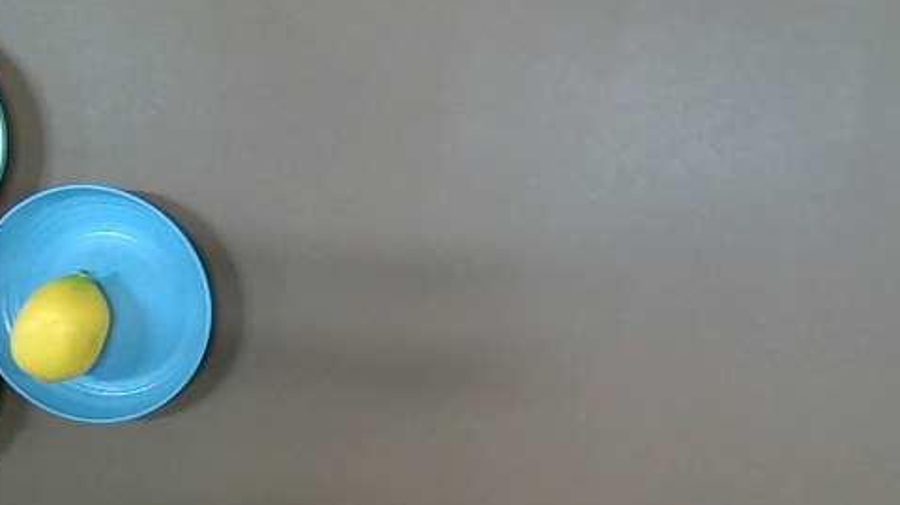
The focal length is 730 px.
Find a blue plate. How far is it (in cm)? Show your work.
Position in the image: (100, 230)
Edge pixels: (92, 186), (92, 421)
Apparent size = 421 - 186 = 235 px
Real size: about 19.6 cm
Distance = focal length * real size / apparent size = 730 * 19.6 / 235 = 60.9 cm
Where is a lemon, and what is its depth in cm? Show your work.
Position in the image: (58, 337)
Edge pixels: (30, 296), (95, 361)
Apparent size = sqrt((95 - 30)^2 + (361 - 296)^2) = 92 px
Real size: about 6.8 cm
Distance = focal length * real size / apparent size = 730 * 6.8 / 92 = 54.0 cm
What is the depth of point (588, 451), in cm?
61.3
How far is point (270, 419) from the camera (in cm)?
61.9
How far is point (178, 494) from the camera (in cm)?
62.9
